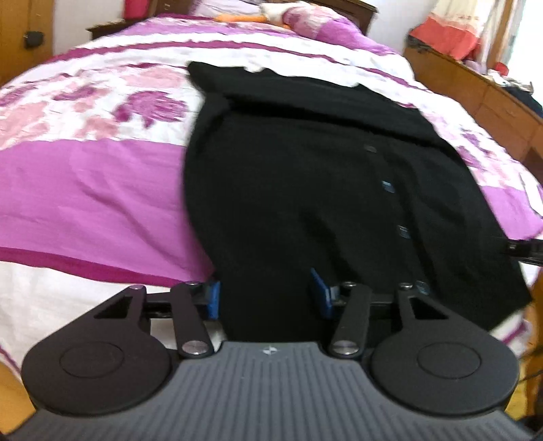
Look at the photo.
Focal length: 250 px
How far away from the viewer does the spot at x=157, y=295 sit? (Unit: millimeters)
~90 millimeters.
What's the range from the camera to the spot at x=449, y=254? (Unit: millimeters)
~198 millimeters.
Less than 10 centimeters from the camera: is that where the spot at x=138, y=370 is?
Yep.
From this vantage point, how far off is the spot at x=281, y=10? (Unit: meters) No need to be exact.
~1.21 meters.
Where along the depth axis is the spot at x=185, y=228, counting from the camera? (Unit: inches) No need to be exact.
~6 inches.
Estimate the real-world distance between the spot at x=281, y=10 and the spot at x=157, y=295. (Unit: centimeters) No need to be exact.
~172 centimeters.
